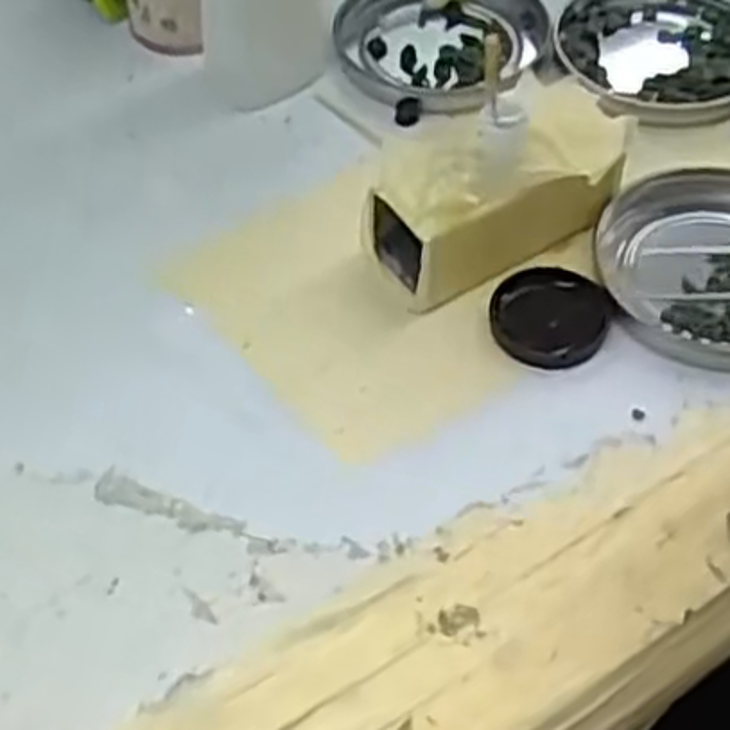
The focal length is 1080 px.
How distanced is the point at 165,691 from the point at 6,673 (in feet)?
0.139

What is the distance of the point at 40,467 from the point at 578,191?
0.598 ft

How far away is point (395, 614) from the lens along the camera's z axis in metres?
0.278

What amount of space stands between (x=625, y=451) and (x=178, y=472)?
0.128 meters

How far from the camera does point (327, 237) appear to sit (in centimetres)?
36.5

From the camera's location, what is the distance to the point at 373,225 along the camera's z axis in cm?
35.1

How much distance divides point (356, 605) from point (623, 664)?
70 mm

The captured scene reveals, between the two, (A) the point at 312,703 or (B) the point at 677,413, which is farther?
(B) the point at 677,413

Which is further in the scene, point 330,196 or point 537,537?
point 330,196

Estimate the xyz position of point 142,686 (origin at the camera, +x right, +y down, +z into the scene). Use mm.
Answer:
(-57, 82, 266)

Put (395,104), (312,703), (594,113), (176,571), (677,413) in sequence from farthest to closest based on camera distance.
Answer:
(395,104) → (594,113) → (677,413) → (176,571) → (312,703)

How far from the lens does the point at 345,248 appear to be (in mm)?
361

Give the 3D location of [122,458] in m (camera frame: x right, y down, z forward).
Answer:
(-0.071, 0.027, 0.311)

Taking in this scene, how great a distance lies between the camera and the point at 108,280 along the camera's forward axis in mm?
362

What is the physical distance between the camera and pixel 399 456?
31.1 cm

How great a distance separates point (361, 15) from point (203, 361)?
0.178 metres

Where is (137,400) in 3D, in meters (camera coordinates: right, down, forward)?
(-0.069, 0.011, 0.323)

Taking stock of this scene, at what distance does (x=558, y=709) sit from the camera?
261mm

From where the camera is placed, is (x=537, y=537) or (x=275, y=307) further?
(x=275, y=307)

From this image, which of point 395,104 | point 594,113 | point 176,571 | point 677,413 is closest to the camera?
point 176,571

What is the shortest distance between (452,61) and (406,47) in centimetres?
1.9

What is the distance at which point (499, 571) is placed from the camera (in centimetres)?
28.6

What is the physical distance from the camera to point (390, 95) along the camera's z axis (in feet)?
1.349
